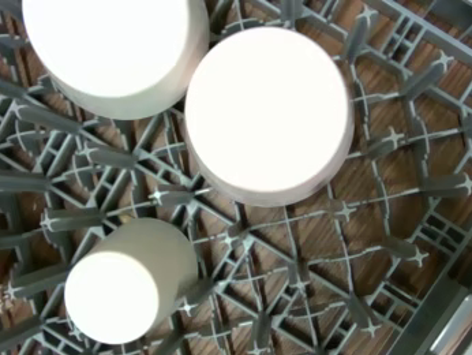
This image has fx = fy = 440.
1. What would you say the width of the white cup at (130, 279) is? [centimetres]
5.8 cm
